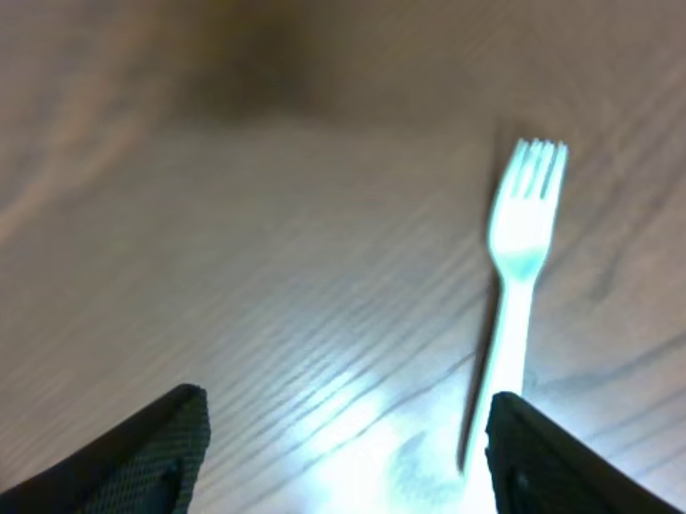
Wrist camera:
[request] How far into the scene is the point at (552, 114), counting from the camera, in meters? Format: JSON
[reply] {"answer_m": 0.188}
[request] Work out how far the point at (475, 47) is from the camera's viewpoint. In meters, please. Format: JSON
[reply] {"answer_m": 0.184}
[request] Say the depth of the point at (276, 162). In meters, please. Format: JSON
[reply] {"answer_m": 0.193}
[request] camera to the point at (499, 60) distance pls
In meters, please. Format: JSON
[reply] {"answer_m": 0.185}
